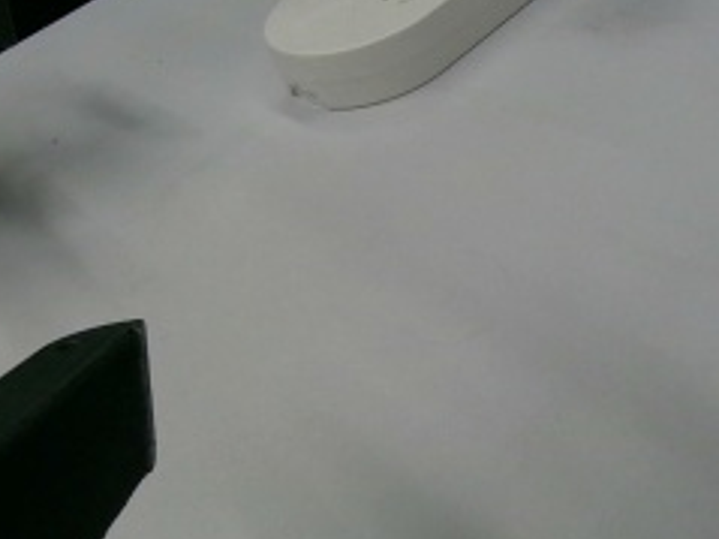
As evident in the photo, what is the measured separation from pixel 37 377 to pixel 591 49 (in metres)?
0.27

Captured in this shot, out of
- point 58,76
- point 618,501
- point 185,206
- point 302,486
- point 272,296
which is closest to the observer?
point 618,501

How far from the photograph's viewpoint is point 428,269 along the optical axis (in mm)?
228

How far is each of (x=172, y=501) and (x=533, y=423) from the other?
0.362 feet

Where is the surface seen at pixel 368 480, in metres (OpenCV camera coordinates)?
(0.003, 0.059, 0.181)

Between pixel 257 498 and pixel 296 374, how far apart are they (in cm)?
4.2

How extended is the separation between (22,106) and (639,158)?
393 millimetres

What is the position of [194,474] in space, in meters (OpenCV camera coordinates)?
(-0.051, 0.063, 0.203)

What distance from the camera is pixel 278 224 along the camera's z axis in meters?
0.27

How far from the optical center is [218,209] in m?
0.29

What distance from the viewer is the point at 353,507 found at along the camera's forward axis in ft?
0.58

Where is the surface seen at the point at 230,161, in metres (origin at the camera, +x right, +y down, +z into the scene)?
(-0.061, -0.051, 0.318)

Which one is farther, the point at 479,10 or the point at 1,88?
the point at 1,88

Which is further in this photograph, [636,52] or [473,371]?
[636,52]

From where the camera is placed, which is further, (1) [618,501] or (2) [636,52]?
(2) [636,52]

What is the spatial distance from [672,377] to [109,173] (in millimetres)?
288

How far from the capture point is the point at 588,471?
16.2cm

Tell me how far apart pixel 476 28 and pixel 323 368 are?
7.42 inches

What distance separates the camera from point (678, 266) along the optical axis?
194 millimetres

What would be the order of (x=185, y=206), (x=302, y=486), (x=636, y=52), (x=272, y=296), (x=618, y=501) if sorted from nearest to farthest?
(x=618, y=501), (x=302, y=486), (x=272, y=296), (x=636, y=52), (x=185, y=206)

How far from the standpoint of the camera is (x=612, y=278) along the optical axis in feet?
0.65

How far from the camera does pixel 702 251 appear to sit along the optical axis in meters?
0.19

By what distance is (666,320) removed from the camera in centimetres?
18.3
